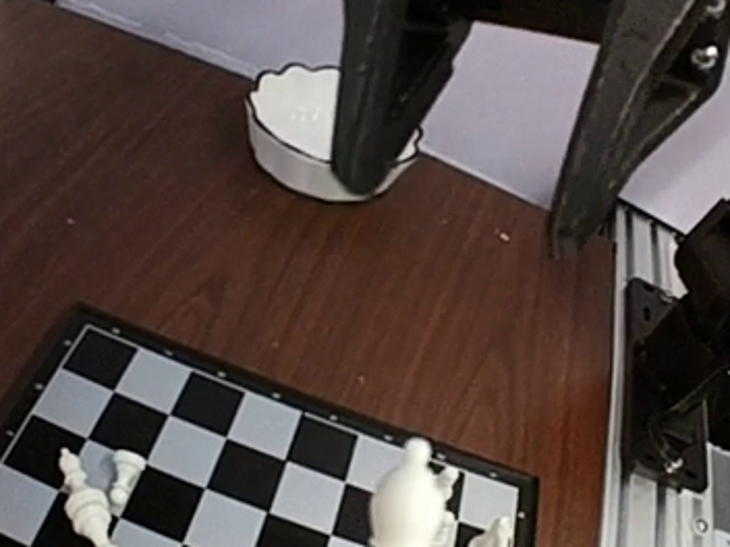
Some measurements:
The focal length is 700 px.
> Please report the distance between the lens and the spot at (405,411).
Its depth is about 40.9cm.
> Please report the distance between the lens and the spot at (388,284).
Its depth is about 48.2cm.
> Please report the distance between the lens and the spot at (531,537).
Its depth is about 35.5cm.
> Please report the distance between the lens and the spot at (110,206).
Its depth is about 45.3cm.
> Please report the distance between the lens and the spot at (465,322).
Its depth is about 48.1cm.
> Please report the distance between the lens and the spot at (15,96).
Its depth is about 50.4cm.
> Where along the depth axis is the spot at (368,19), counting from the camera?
It's 14.6cm away.
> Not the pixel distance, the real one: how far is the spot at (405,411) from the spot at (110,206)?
About 23.9cm, straight-line.
